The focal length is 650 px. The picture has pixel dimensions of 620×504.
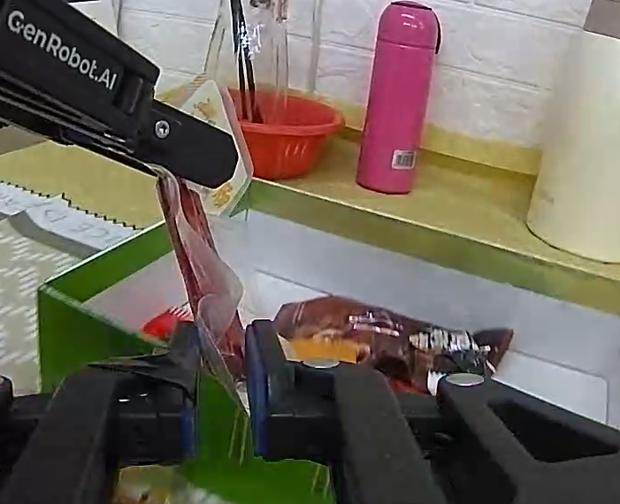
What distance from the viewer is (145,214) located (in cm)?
55.1

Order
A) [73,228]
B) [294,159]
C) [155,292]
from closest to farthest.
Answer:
[155,292]
[73,228]
[294,159]

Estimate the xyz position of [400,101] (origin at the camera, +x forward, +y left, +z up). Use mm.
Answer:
(668, -95, 153)

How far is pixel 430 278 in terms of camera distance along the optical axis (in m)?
0.427

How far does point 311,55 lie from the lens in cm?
77.7

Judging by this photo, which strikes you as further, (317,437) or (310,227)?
(310,227)

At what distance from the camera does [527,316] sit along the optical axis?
40.9cm

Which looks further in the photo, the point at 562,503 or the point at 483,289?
the point at 483,289

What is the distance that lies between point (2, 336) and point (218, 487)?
16.9cm

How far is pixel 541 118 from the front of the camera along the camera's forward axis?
701 mm

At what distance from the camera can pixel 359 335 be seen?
1.262 ft

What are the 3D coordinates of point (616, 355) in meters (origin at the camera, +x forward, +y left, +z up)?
(0.392, -0.198, -0.070)

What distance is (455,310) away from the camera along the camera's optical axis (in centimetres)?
42.6

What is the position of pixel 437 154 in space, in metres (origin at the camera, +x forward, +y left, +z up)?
(0.752, -0.149, 0.110)

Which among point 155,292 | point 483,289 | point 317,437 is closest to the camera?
point 317,437

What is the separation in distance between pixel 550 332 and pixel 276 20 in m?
0.436

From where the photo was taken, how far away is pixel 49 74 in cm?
11.4

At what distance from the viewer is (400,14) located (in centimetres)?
64.3

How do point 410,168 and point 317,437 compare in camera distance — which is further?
point 410,168

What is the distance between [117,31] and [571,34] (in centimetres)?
59.0

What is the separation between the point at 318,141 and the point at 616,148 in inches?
11.94

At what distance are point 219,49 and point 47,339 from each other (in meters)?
0.465
